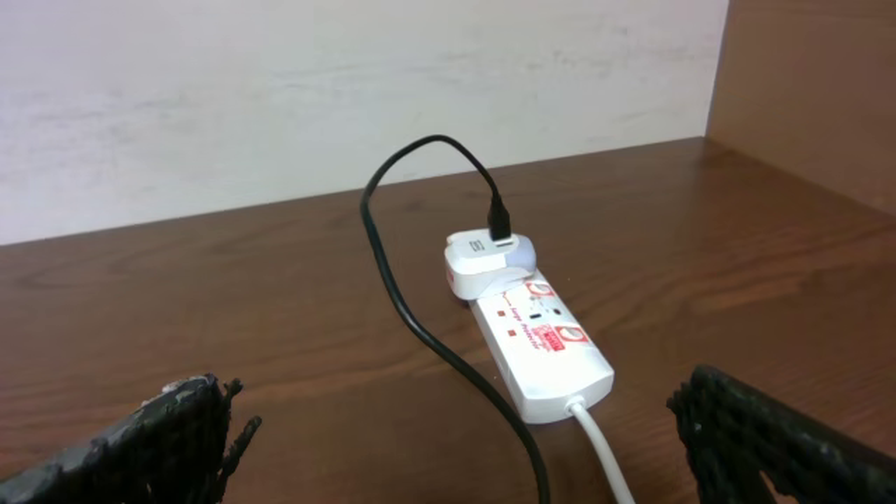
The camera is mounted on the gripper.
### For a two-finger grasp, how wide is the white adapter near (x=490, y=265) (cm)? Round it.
Just about 7 centimeters.

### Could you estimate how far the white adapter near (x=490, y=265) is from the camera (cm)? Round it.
The white adapter near (x=490, y=265) sits about 34 centimeters away.

